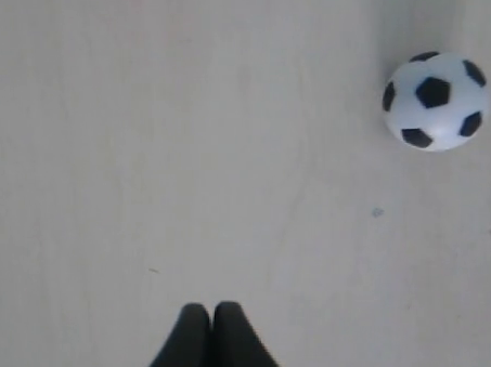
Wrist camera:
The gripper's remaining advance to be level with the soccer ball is 7.8 cm.
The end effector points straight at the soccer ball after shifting 7.5 cm to the right and 4.0 cm up.
